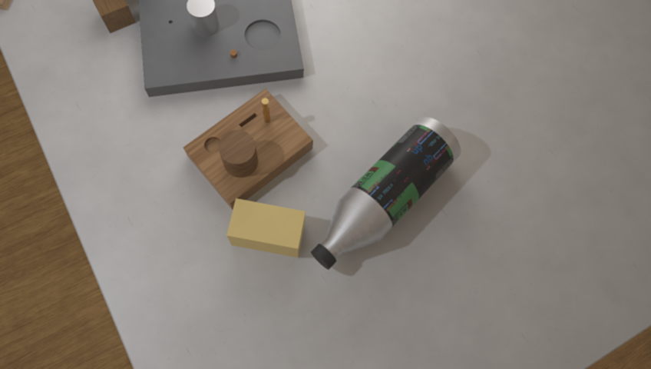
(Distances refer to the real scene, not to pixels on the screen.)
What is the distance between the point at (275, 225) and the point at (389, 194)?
Approx. 13.8 cm.
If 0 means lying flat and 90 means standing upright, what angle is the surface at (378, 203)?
Approx. 10°.
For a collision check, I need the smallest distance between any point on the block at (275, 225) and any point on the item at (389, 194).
Approx. 1.5 cm.
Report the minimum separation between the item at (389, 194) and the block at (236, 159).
Approx. 8.0 cm.
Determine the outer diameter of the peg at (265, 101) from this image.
Approx. 0.8 cm.
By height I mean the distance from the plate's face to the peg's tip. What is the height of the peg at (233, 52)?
Approx. 0.7 cm.
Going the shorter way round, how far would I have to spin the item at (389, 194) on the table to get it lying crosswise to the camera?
Approx. 46°.
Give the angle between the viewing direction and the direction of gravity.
Approx. 20°.
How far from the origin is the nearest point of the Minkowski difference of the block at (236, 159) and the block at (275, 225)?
Approx. 0.6 cm.
